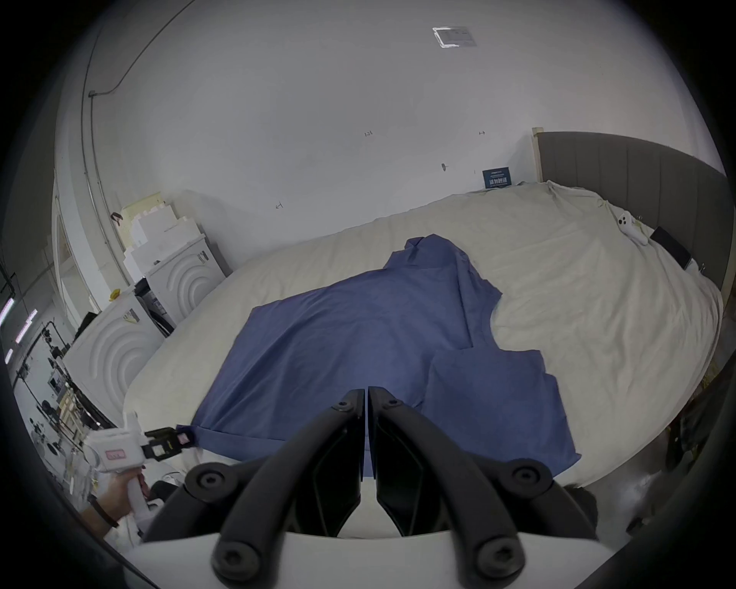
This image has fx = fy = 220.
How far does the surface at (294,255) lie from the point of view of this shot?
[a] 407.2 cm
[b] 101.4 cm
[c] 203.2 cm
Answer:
[b] 101.4 cm
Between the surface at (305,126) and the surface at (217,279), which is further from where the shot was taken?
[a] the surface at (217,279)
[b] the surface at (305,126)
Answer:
[a] the surface at (217,279)
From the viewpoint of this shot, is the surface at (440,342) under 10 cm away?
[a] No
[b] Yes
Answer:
[a] No
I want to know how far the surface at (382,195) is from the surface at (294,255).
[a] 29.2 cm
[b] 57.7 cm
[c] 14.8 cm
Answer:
[b] 57.7 cm
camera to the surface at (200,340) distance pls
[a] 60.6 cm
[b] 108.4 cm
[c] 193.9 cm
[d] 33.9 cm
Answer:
[a] 60.6 cm
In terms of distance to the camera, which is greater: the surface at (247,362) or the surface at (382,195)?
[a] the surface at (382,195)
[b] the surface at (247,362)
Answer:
[a] the surface at (382,195)
